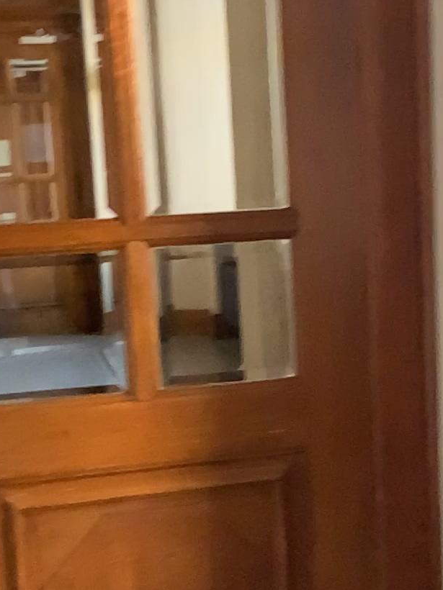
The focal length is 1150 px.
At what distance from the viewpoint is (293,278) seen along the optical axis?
2.48 m

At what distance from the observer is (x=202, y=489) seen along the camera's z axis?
250 centimetres

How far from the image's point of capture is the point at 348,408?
2538mm

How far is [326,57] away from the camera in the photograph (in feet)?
7.97

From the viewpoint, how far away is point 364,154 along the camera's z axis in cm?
246

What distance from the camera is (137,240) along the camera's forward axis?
7.75ft
